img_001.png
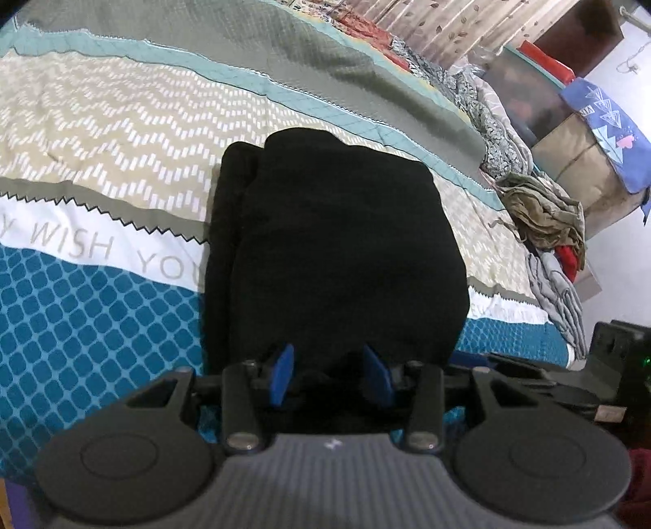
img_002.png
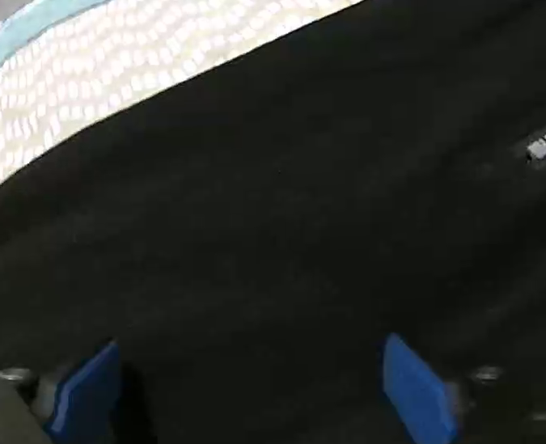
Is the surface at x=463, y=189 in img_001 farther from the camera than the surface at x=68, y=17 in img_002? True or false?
true
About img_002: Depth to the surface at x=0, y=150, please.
about 0.282 m
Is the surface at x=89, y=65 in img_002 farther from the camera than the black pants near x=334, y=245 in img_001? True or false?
true
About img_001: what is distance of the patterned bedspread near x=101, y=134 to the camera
about 0.177 m
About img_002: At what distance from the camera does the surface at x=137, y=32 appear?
about 0.322 m
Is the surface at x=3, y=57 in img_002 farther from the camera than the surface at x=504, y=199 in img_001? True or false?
false
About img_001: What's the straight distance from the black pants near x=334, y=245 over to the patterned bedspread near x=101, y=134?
about 0.222 m
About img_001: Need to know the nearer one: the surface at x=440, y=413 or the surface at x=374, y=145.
the surface at x=440, y=413
